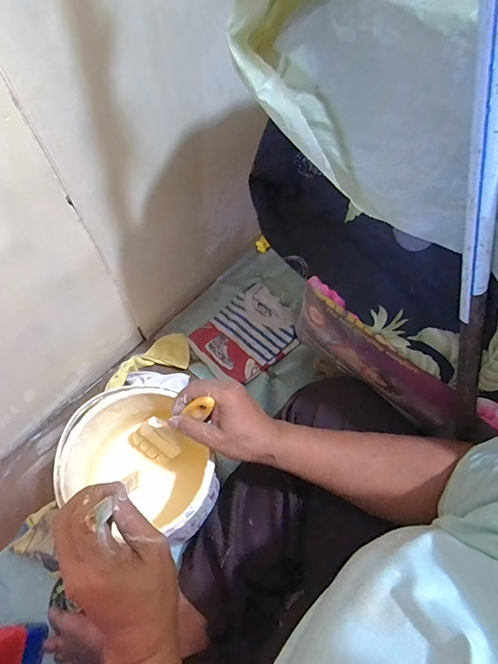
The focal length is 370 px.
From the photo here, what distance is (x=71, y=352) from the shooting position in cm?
61.4

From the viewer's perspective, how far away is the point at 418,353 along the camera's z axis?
38.8cm

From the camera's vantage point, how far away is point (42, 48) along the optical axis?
13.74 inches

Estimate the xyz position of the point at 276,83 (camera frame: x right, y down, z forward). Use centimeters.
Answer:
(2.1, -19.0, 28.3)

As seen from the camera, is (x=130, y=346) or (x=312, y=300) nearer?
(x=312, y=300)

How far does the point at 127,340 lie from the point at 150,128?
37.4cm

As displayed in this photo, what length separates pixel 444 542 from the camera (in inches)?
10.04

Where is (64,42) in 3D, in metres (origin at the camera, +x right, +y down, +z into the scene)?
(-0.179, -0.281, 0.359)

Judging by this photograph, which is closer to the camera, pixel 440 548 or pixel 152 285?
pixel 440 548

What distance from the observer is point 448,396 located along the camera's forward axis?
408 millimetres

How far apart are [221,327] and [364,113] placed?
1.654ft

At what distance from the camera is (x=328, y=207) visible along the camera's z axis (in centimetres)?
37.3

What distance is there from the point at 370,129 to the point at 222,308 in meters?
0.523

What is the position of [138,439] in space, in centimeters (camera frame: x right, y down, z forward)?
(-15.6, 15.3, 52.4)

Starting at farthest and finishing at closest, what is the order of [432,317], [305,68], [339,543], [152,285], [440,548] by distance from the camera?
[152,285]
[339,543]
[432,317]
[305,68]
[440,548]

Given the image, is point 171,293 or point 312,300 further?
point 171,293

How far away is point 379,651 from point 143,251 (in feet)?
1.863

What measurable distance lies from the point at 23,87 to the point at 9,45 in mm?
33

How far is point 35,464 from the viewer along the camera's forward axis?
2.007ft

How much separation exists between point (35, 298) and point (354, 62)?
0.459 m

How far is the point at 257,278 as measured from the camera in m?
0.837

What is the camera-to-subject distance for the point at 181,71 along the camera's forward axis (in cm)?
47.6

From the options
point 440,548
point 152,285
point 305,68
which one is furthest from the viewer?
point 152,285
